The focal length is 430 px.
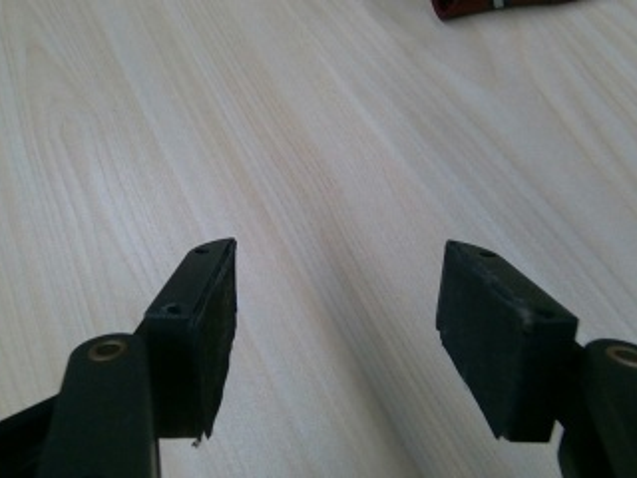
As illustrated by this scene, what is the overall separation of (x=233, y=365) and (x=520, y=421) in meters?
0.11

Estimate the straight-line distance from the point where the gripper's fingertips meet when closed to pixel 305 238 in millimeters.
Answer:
57

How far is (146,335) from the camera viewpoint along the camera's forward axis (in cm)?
6.8

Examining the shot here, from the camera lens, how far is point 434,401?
14.9cm

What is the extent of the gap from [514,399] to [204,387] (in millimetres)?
52

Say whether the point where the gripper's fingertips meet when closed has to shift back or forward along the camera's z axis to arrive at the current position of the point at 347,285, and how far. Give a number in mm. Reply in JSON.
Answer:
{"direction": "forward", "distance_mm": 49}

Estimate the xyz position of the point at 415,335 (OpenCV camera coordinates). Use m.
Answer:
(0.034, 0.034, 0.155)

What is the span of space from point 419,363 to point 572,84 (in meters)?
0.12

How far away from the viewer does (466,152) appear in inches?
6.71

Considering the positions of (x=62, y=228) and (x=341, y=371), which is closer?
(x=341, y=371)

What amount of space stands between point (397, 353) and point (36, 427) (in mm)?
116

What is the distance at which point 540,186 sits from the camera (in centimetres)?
16.4

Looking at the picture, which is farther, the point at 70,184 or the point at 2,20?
the point at 2,20

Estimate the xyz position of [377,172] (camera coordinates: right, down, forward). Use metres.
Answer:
(0.023, -0.026, 0.172)

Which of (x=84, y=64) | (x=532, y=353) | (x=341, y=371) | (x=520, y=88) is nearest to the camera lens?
(x=532, y=353)

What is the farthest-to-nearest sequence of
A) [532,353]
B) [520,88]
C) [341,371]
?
[520,88]
[341,371]
[532,353]

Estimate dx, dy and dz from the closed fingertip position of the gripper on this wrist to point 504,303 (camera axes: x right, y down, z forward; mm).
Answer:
(29, 5, -37)

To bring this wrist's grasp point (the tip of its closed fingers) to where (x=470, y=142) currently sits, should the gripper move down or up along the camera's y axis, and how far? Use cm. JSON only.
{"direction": "up", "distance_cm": 4.4}

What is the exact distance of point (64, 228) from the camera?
183 mm

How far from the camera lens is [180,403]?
0.07 m

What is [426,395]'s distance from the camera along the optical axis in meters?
0.15

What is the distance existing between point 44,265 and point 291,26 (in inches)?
5.96

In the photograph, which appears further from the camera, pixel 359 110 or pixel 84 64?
pixel 84 64

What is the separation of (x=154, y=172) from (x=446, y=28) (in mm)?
139

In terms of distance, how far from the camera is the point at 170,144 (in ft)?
0.61

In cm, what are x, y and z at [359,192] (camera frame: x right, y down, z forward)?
(1.6, -1.8, 17.1)

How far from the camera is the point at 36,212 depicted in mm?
187
